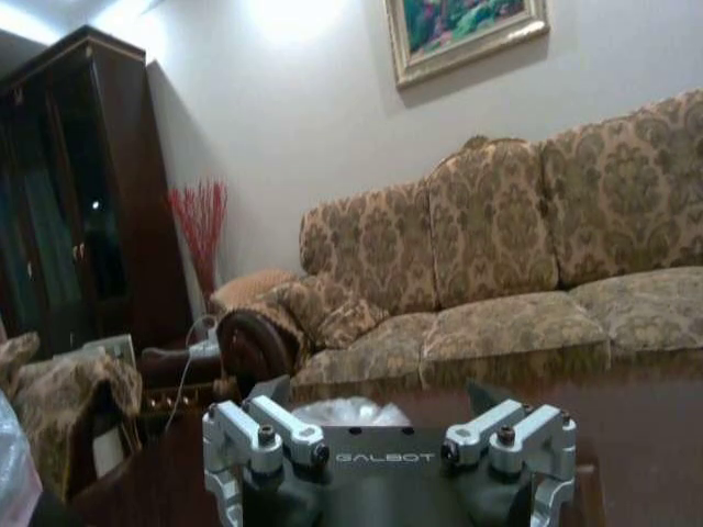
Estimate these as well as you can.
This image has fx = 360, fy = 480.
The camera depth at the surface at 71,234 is 2.52 meters.
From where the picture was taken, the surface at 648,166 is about 1.45 meters away.
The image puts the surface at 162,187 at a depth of 2.67 meters.
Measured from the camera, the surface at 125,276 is 2.39 meters away.
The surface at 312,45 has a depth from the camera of 2.25 meters.
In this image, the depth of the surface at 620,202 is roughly 1.48 meters.
